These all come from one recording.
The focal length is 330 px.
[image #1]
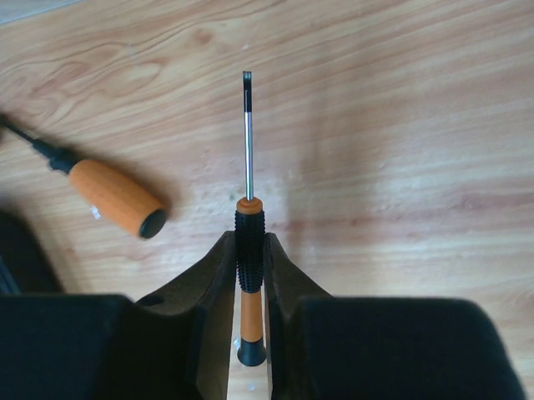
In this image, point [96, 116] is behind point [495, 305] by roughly 0.04 m.
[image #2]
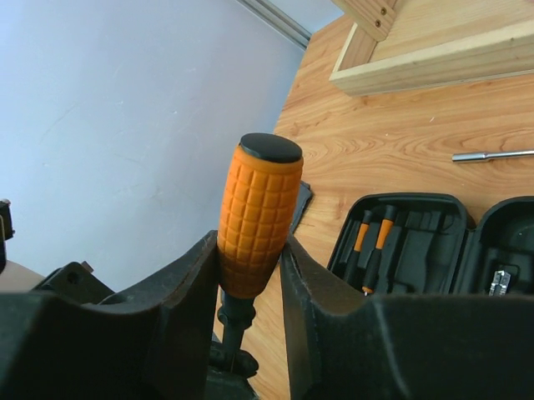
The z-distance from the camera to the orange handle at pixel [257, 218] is 0.11 m.
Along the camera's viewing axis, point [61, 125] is 0.62 m out.
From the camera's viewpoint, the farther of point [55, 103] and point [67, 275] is point [55, 103].
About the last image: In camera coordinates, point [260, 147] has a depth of 0.11 m.
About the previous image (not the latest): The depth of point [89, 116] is 0.21 m.
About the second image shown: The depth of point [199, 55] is 0.72 m.
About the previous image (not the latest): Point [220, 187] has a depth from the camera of 0.19 m.
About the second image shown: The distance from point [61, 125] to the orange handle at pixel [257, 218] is 0.65 m.
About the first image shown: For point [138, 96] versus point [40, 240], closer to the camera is point [138, 96].
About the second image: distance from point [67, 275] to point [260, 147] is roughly 0.14 m
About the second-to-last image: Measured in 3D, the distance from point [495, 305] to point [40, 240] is 0.30 m.
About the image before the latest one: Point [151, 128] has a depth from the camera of 0.20 m.
